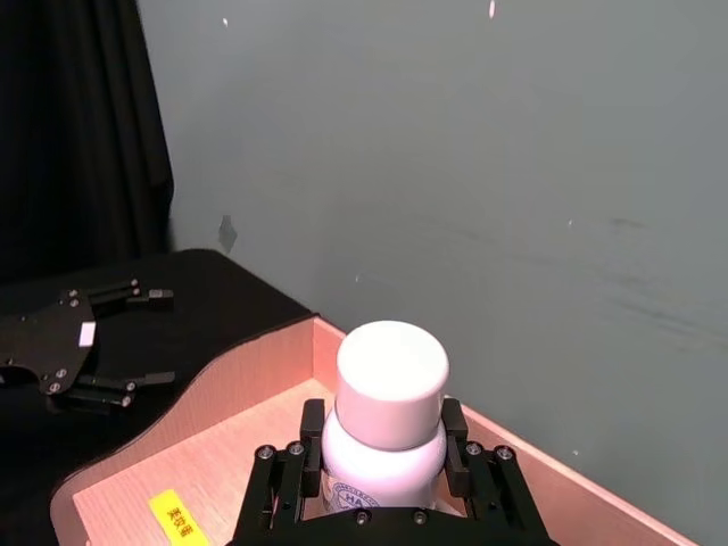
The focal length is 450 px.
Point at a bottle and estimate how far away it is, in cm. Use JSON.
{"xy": [382, 440], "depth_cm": 12.9}
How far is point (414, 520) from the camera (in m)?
0.102
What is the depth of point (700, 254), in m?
0.288
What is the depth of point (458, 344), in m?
0.459
